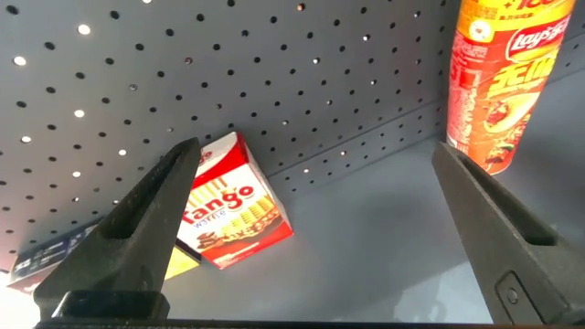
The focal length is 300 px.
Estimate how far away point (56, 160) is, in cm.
26.6
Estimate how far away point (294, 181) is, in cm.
36.8
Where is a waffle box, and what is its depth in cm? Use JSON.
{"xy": [234, 223], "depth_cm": 31.3}
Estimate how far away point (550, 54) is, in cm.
23.3
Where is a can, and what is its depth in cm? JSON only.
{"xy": [510, 30], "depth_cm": 21.1}
